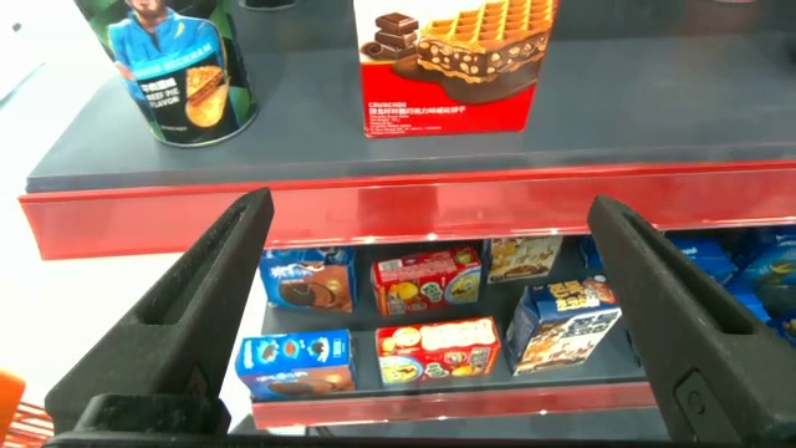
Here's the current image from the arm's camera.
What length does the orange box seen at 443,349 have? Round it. around 14 cm
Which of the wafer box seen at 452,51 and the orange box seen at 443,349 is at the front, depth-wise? The wafer box is closer to the camera.
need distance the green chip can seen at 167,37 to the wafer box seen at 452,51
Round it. Roughly 14 cm in a straight line.
